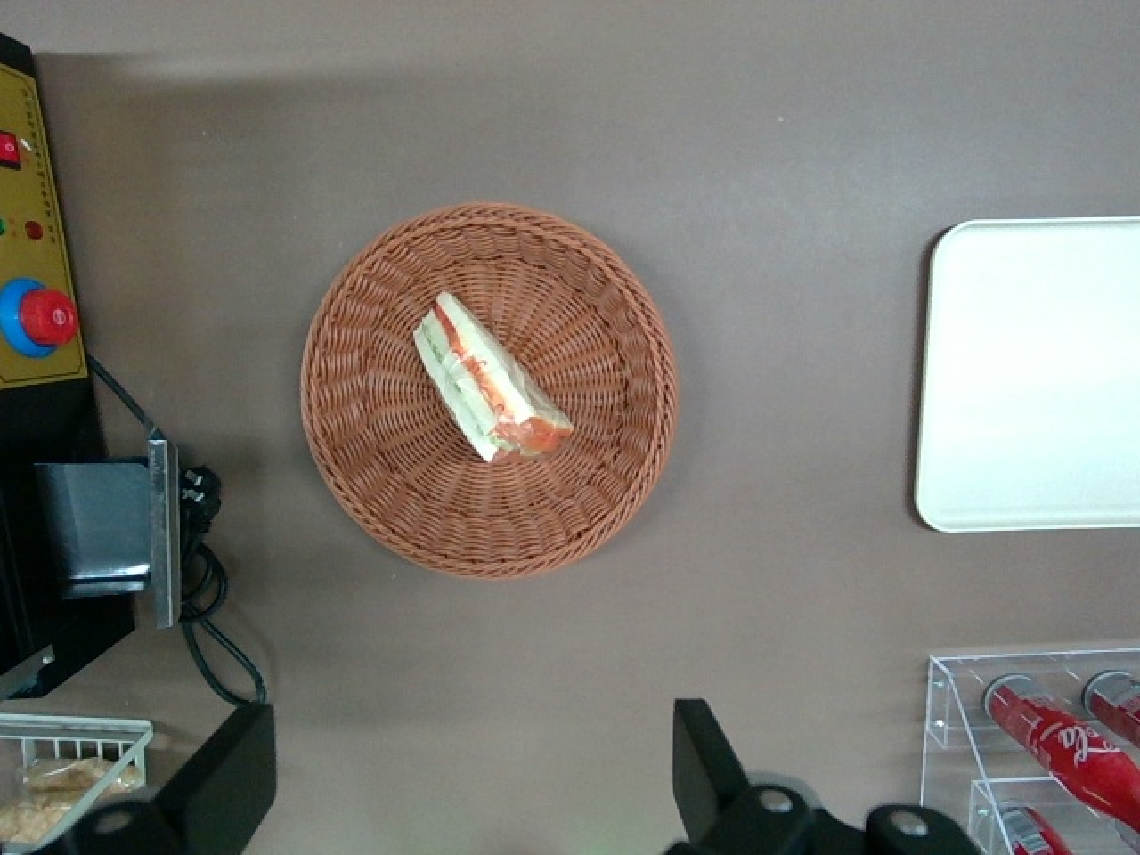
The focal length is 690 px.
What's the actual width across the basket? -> about 29.2 cm
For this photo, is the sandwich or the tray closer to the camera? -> the sandwich
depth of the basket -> about 57.9 cm
